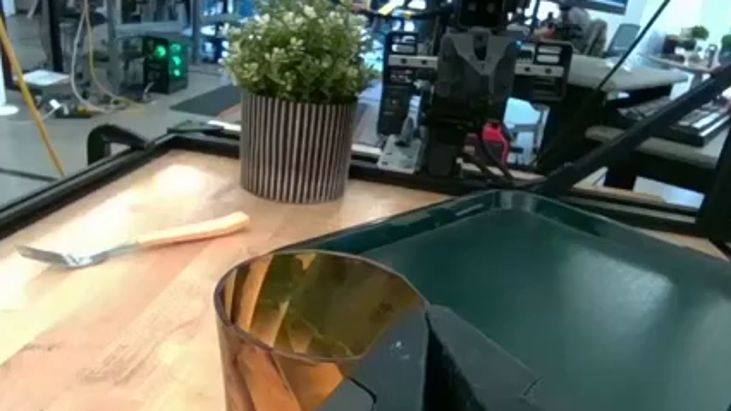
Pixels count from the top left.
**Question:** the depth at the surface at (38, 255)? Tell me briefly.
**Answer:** Roughly 18 in from the viewpoint.

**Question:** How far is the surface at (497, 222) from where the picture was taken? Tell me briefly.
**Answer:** 27 in from the camera.

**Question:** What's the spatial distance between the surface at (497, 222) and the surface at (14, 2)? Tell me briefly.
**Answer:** Roughly 211 in.

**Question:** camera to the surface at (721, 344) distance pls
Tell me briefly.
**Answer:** Around 19 in.

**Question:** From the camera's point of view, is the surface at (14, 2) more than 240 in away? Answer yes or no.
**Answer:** no

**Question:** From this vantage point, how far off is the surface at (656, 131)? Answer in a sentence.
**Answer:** The camera is 27 in from the surface at (656, 131).

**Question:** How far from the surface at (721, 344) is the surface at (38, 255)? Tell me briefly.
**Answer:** Roughly 23 in.

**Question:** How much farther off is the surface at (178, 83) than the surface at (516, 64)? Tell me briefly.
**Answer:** 181 in more distance.

